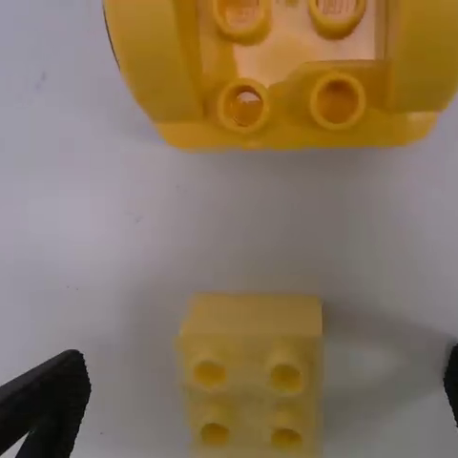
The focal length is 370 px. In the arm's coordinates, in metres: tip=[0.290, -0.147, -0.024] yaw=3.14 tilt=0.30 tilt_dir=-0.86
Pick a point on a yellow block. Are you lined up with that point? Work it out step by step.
Yellow block: at (250, 329)
Going straight down, the gripper lands at: (267, 367)
Gap right in the picture ≈ -0.002 m
Gap up in the picture ≈ 0.016 m
Picture right, in the arm's axes = (cos(yaw), sin(yaw)) = (cos(3.14), sin(3.14)) = (-1.000, 0.002)
Picture up, in the arm's axes = (-sin(yaw), cos(yaw)) = (-0.002, -1.000)
Move = gap right × picture right + gap up × picture up = -0.002 × (-1.000, 0.002) + 0.016 × (-0.002, -1.000) = (0.002, -0.016) m
Goal = tip + move = (0.290, -0.147) + (0.002, -0.016) = (0.292, -0.163) m
Length of the move = √(0.002² + (-0.016)²) = 0.016 m
Lined up (within 0.02 m)? 0.016 < 0.02, so yes
